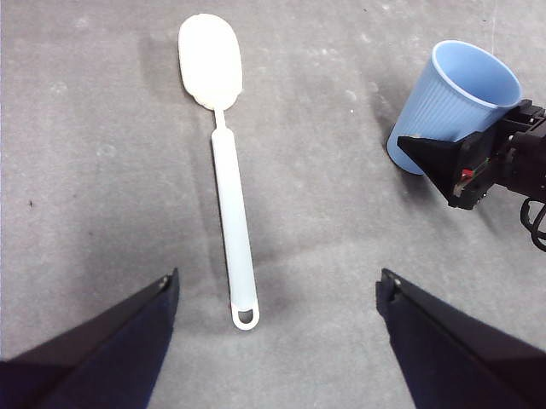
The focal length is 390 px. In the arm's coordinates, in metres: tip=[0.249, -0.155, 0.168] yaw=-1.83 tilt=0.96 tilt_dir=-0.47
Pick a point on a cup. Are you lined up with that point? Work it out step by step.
Cup: at (457, 110)
Going straight down, the gripper lands at: (210, 367)
Offset right in the image ≈ 0.156 m
Offset up in the image ≈ 0.175 m
Image right, in the arm's axes = (cos(yaw), sin(yaw)) = (cos(-1.83), sin(-1.83)) = (-0.256, -0.967)
Image up, in the arm's axes = (-sin(yaw), cos(yaw)) = (0.967, -0.256)
Move = offset right * image right + offset up * image up = 0.156 * (-0.256, -0.967) + 0.175 * (0.967, -0.256) = (0.129, -0.196) m
New position = tip + move = (0.249, -0.155) + (0.129, -0.196) = (0.378, -0.351) m
Distance to move = sqrt(0.129^2 + (-0.196)^2) = 0.235 m
Lined up (within 0.02 m)? 0.235 >= 0.02, so no
